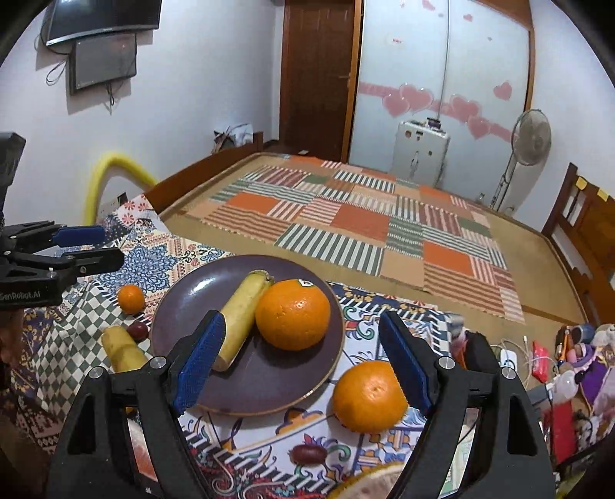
[request] Quick one: is the big orange under 100 millimetres wide?
[reply] yes
[request] Judging from the image, how far is the big orange at (293,315) from the dark date at (137,330)?
[reply] 176 millimetres
[request] Please tell me the depth of the purple plate as seen from the camera.
[reply] 185 millimetres
[request] Can you tell how far the dark date is from the camera?
[reply] 205 millimetres
